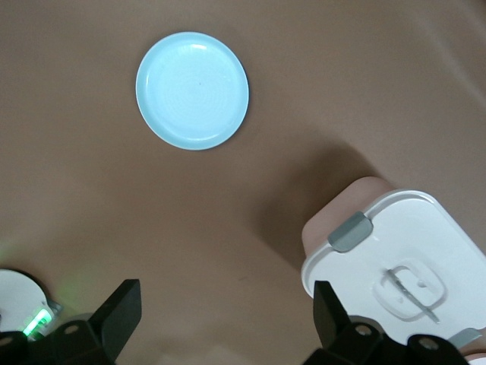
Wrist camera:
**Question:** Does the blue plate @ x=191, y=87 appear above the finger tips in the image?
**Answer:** Yes.

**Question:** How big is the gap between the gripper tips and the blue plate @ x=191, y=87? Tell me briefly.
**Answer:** It's 40.7cm.

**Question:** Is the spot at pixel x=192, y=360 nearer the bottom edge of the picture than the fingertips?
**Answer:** Yes.

